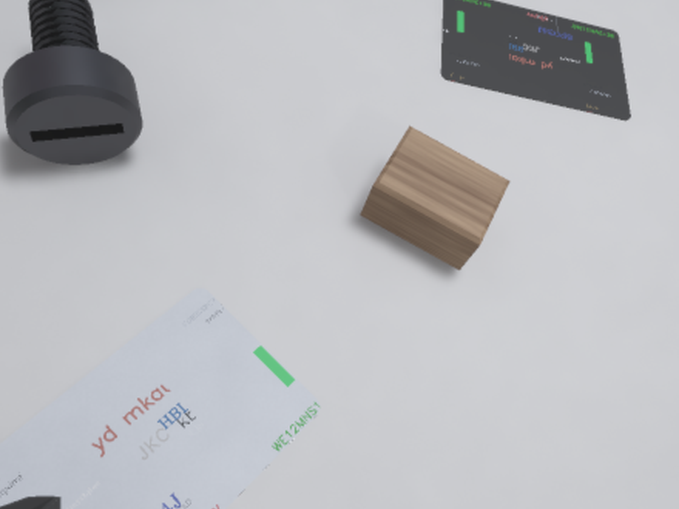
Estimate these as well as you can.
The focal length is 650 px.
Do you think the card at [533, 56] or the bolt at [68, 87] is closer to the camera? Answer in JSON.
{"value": "bolt"}

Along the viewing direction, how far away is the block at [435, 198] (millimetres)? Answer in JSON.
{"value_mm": 210}

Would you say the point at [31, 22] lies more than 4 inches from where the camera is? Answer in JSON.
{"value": true}

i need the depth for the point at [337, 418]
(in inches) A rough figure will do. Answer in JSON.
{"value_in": 8}

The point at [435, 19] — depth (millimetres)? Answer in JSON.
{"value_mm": 280}

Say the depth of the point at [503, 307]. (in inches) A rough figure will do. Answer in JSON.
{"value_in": 9}

